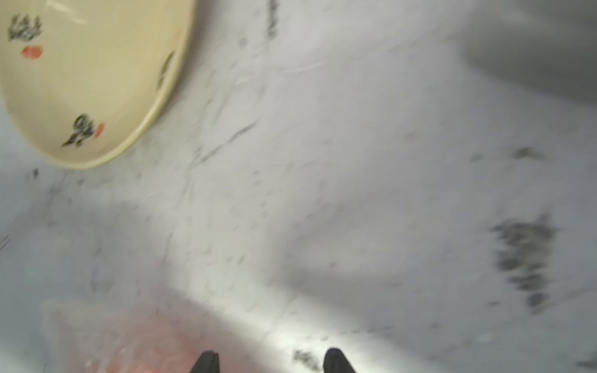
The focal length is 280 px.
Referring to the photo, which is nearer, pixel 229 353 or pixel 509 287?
pixel 509 287

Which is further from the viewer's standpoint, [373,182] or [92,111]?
[92,111]

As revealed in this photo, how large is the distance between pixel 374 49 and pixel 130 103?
113mm

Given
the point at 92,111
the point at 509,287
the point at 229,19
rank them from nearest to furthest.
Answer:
the point at 509,287
the point at 229,19
the point at 92,111

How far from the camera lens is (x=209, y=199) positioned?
131 mm

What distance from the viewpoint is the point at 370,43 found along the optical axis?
0.107 metres

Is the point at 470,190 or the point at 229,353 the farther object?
the point at 229,353

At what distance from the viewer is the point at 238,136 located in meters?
0.125

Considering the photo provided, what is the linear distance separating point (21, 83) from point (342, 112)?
0.183 m

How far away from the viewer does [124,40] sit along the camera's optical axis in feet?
0.457

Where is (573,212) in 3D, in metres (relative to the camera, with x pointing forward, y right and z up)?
(0.091, 0.079, -0.008)

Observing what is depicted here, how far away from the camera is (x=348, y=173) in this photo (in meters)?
0.111

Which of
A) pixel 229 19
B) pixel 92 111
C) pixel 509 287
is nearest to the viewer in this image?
pixel 509 287

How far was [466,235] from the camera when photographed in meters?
0.099

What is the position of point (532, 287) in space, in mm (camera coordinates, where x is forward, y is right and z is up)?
(94, 71, -29)

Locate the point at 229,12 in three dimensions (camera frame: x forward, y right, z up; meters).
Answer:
(0.125, -0.030, 0.070)

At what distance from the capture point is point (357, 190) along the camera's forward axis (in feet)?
0.360

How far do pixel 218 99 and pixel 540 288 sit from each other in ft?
0.435

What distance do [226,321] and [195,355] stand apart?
28 millimetres

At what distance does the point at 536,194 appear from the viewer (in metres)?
0.094

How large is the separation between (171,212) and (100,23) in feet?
0.333

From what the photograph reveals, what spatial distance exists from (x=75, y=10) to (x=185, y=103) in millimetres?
89

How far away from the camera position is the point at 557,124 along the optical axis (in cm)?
9.2
